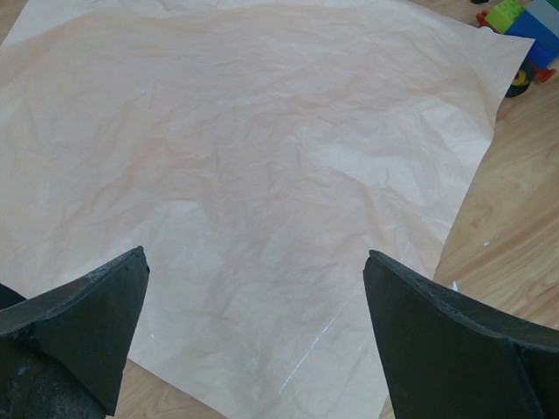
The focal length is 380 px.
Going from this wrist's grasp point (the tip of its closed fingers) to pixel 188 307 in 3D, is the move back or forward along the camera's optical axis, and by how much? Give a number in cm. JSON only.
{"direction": "forward", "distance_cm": 19.1}

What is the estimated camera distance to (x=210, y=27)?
46.8 centimetres

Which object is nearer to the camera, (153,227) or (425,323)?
(425,323)

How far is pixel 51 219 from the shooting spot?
34.8cm

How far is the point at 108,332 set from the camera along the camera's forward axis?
4.17 inches

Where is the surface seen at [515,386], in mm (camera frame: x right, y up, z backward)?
(40, -30, -65)

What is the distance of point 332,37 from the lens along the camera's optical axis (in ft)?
1.584

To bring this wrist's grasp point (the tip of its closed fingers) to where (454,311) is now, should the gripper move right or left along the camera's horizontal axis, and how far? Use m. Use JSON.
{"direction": "right", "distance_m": 0.050}

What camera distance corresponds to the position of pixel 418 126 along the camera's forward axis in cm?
43.3

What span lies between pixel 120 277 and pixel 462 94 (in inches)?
17.95

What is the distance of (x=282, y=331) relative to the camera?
345 mm

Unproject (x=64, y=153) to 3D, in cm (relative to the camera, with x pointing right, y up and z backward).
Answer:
(-22.3, 5.8, -37.8)

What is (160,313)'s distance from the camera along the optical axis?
33.3 cm

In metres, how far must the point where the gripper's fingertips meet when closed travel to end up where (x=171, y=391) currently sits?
0.231

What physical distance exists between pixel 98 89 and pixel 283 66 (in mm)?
216

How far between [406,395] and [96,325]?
89mm

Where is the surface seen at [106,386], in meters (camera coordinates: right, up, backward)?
(-0.050, -0.051, -0.105)

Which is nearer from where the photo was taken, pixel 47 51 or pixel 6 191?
pixel 6 191

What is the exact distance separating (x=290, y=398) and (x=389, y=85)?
14.09 inches

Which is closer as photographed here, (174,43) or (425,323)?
(425,323)

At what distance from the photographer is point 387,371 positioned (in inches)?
4.92

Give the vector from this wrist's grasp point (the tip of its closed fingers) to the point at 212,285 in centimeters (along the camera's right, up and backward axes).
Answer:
(-5.3, -5.3, -20.1)

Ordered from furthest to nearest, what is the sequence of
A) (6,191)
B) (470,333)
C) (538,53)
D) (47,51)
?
(538,53) > (47,51) > (6,191) > (470,333)

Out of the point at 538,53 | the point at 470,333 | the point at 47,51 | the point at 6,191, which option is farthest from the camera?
the point at 538,53

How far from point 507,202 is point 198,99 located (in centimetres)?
36.2

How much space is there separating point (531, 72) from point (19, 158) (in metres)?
0.592

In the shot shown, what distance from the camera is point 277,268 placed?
0.365m
